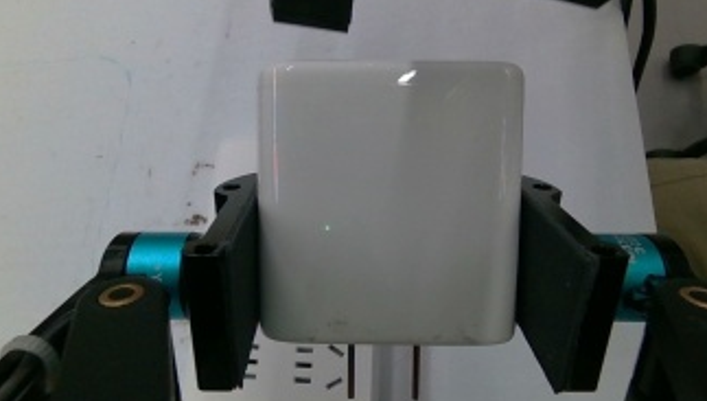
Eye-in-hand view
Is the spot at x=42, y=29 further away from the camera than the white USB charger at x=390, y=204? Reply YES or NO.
YES
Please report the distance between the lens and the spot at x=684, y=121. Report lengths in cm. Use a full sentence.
Along the camera's viewing axis, the spot at x=684, y=121 is 96.0 centimeters out.
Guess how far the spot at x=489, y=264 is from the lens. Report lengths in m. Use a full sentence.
In this image, the depth of the spot at x=489, y=264 is roughly 0.088 meters.
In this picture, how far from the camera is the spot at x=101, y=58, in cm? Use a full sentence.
The spot at x=101, y=58 lies at roughly 31.9 centimeters from the camera.
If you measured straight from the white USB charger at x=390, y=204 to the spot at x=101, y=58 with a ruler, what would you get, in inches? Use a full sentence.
The white USB charger at x=390, y=204 and the spot at x=101, y=58 sit about 12.1 inches from each other.
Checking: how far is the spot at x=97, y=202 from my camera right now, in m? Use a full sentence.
The distance from the camera to the spot at x=97, y=202 is 0.283 meters.
